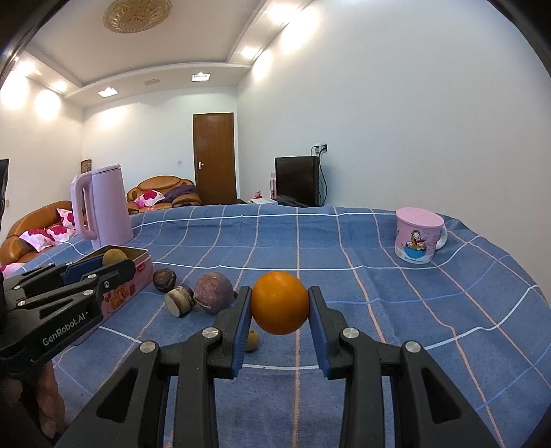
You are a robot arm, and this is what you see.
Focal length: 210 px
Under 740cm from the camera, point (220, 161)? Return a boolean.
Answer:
true
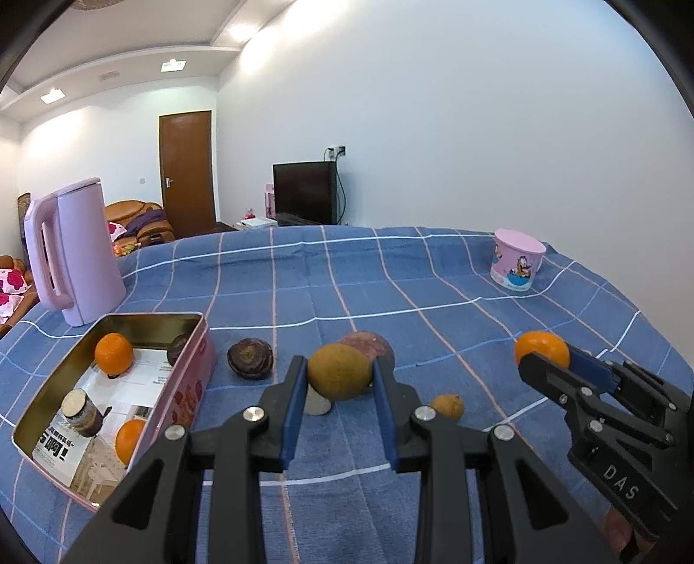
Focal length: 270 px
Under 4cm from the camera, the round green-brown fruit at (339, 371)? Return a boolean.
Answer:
false
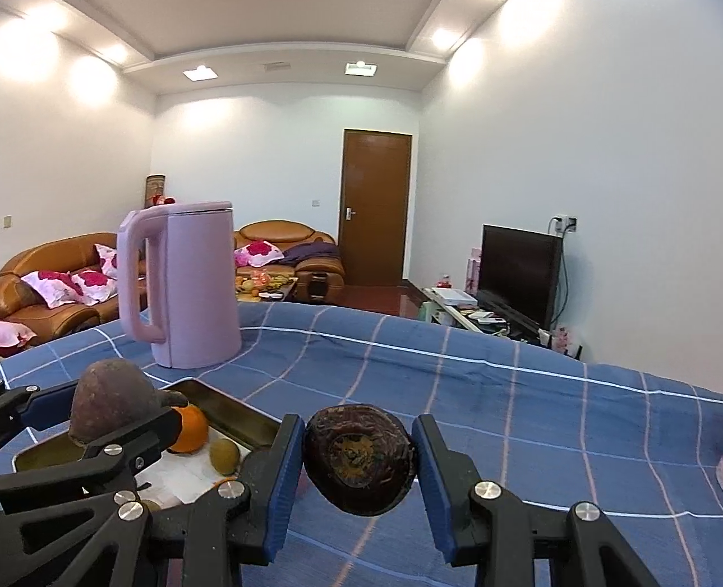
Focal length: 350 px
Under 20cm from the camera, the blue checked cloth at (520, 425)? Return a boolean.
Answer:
false
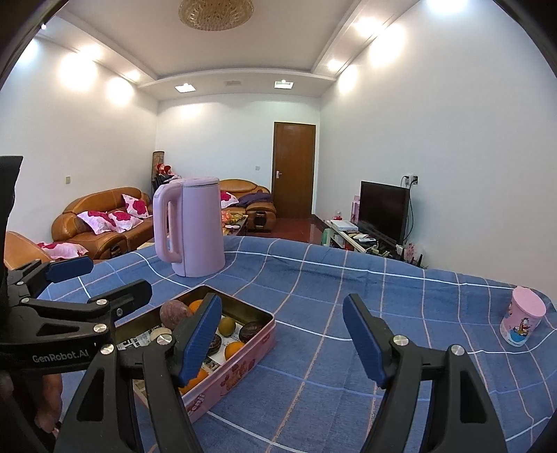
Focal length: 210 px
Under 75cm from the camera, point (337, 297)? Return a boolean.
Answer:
true
